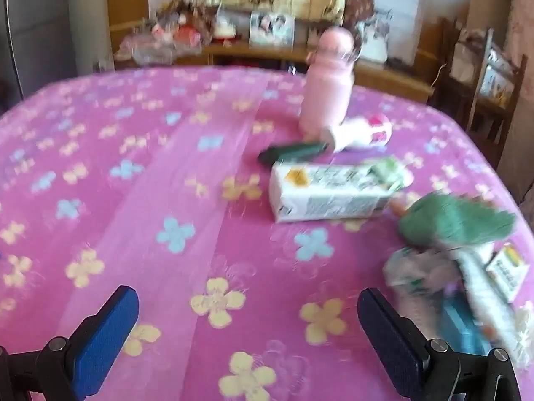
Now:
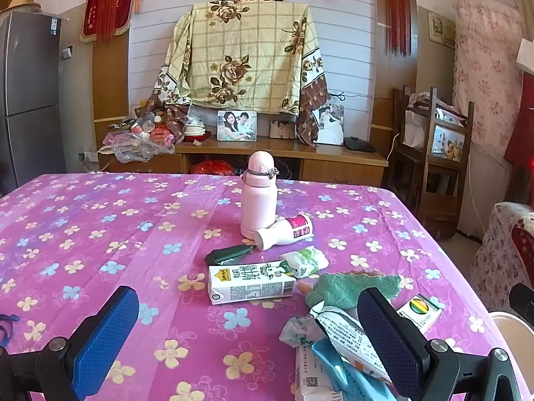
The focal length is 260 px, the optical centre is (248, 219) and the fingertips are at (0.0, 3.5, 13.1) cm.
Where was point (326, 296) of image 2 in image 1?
[437, 224]
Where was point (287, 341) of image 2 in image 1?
[397, 286]
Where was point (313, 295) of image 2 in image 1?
[414, 221]
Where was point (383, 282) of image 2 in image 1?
[498, 217]
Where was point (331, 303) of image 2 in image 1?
[443, 235]
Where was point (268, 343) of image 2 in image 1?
[360, 284]
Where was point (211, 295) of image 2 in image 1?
[278, 207]
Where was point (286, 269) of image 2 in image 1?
[375, 181]
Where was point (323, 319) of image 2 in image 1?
[461, 261]
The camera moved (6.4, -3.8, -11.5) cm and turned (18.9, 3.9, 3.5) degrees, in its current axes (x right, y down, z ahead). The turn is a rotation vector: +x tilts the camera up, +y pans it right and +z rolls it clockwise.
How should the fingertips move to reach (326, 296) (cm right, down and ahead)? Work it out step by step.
Same point in image 1: (437, 224)
Lens distortion: too large to triangulate
Depth by eye ≈ 30.6 cm
Right of the camera ≈ 9.8 cm
Down from the camera ≈ 9.7 cm
Offset = (right, down, depth) - fingertips = (9.8, 9.7, 30.6) - (0.0, 3.5, 13.1) = (9.8, 6.2, 17.5) cm
Between the fingers? no
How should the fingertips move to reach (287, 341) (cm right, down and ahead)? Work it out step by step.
Same point in image 1: (397, 286)
Lens distortion: too large to triangulate
Depth by eye ≈ 26.7 cm
Right of the camera ≈ 4.4 cm
Down from the camera ≈ 13.7 cm
Offset = (right, down, depth) - fingertips = (4.4, 13.7, 26.7) - (0.0, 3.5, 13.1) = (4.4, 10.2, 13.6) cm
Between the fingers? no
